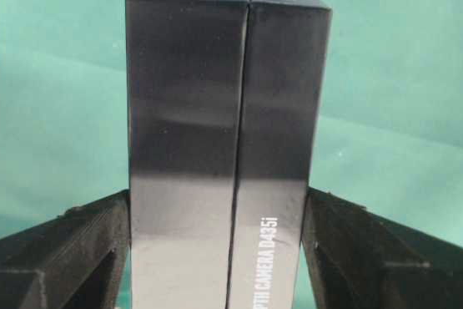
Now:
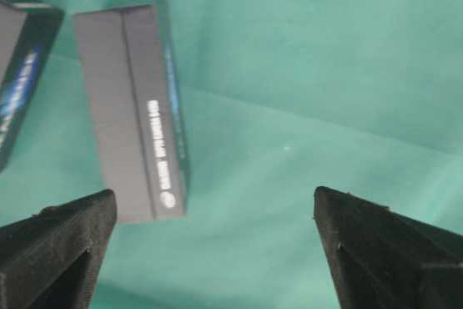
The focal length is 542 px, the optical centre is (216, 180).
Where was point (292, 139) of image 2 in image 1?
[345, 145]
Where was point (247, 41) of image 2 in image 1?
hidden
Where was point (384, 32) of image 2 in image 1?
[435, 41]
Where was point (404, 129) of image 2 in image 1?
[457, 135]
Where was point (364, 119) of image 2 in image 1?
[416, 125]
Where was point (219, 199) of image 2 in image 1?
hidden
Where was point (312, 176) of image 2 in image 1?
[365, 181]
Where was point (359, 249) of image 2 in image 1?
on the gripper
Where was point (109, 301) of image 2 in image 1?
hidden
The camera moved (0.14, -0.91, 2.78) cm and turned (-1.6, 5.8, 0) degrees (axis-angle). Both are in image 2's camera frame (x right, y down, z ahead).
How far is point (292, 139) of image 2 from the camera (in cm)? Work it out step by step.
Same point in image 1: (345, 145)
Lens distortion: small
Corrected for the turn = (345, 145) rotated by (1.6, -5.8, 0) degrees = (288, 131)
Disparity in y = 131 - 139 = -8 px, too small to triangulate
Depth by eye ≈ 45.6 cm
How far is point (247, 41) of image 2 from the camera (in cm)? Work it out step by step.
Same point in image 1: hidden, so can't triangulate
Depth by eye ≈ 43.0 cm
